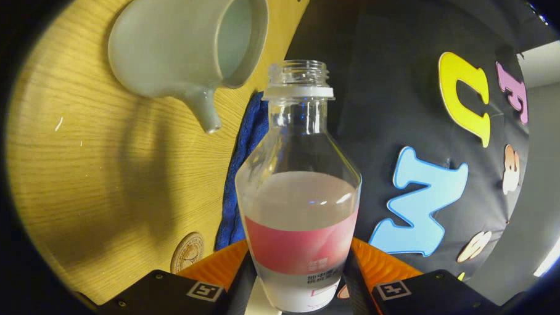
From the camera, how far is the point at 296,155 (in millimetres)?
75

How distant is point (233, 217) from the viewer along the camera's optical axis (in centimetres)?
33.6

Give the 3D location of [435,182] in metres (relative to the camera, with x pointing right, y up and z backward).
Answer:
(0.417, -0.081, -0.408)

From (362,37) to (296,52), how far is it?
7.97 inches

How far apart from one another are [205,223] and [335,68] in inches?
19.14

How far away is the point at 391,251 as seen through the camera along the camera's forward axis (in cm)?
43.9

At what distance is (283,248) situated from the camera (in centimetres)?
7.4

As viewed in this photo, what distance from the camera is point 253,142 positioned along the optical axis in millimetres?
339

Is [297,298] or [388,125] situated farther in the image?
[388,125]

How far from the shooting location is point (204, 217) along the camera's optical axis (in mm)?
300

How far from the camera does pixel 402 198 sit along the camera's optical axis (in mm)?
422

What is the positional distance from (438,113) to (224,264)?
582 mm

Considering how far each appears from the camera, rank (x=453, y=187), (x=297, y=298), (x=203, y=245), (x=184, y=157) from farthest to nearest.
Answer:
1. (x=453, y=187)
2. (x=203, y=245)
3. (x=184, y=157)
4. (x=297, y=298)

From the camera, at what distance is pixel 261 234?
7.7 centimetres

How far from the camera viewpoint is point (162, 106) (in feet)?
0.52

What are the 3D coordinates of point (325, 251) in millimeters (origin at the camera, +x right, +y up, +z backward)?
(19, -47, -75)

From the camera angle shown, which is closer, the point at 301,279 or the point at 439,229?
the point at 301,279

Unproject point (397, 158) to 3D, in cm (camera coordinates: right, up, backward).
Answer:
(28.5, -0.3, -41.9)

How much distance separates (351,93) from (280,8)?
0.29 meters

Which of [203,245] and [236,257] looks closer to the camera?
[236,257]

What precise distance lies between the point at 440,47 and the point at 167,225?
0.83m

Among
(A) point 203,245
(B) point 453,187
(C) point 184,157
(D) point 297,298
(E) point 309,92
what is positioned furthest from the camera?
(B) point 453,187

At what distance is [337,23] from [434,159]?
0.51m
